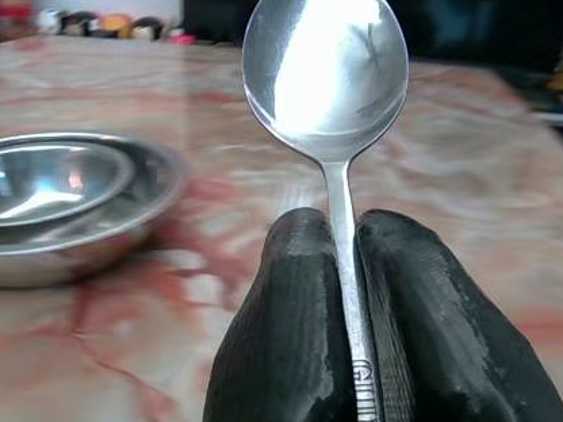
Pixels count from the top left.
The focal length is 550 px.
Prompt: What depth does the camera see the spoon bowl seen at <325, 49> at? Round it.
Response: 0.13 meters, roughly.

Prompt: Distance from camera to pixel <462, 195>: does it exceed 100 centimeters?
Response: No

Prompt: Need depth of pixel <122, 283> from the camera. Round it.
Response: Its depth is about 0.31 meters.

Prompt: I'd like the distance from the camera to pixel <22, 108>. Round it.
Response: I'd say 0.60 meters.

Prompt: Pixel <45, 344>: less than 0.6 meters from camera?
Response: Yes

